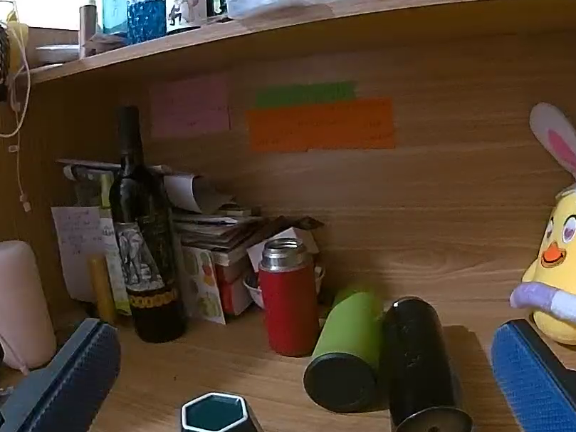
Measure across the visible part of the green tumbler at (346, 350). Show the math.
True size ≈ 6.1 cm
Opposite edges: (314, 348), (380, 354)
Size in pixels = √((380 - 314)² + (354 - 348)²) = 66 px
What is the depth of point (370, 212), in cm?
59.9
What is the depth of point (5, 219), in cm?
50.0
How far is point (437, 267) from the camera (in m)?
0.582
